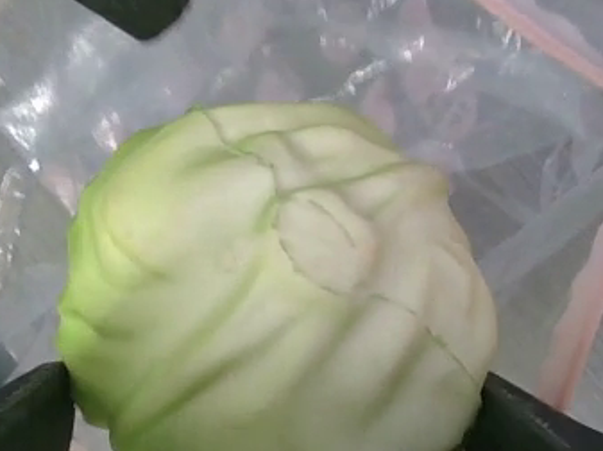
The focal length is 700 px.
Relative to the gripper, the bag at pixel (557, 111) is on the right.
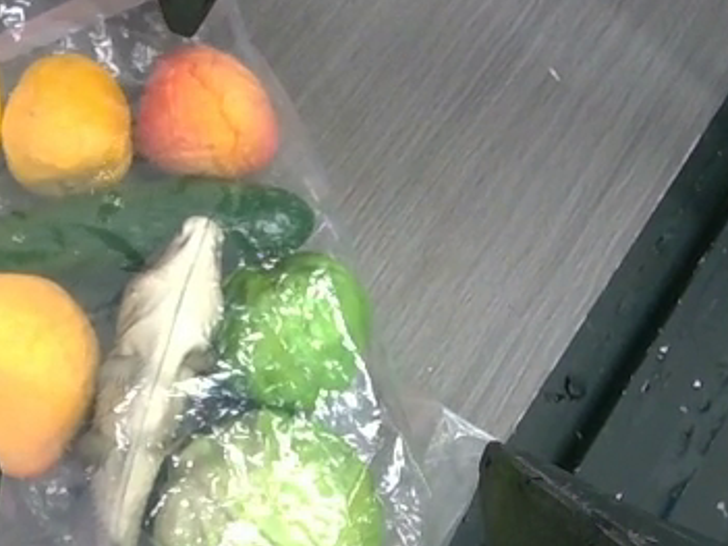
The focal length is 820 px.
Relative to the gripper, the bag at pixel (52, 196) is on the left.
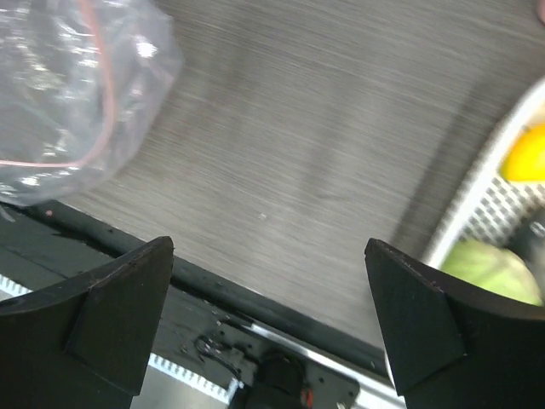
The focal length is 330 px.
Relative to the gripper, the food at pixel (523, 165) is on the right.
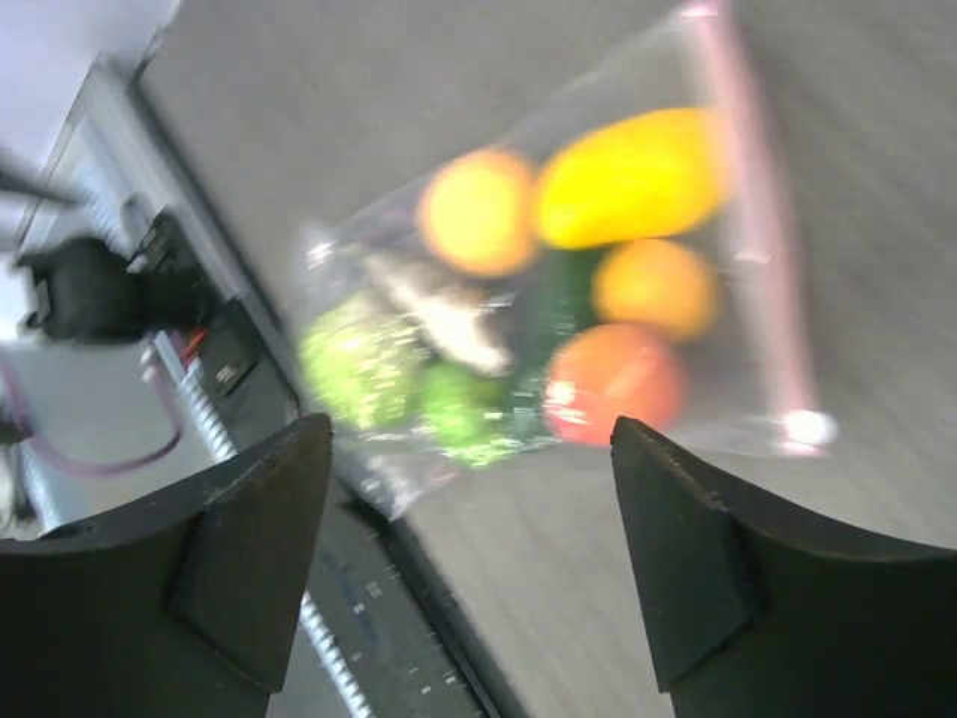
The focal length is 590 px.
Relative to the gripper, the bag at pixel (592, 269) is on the right.
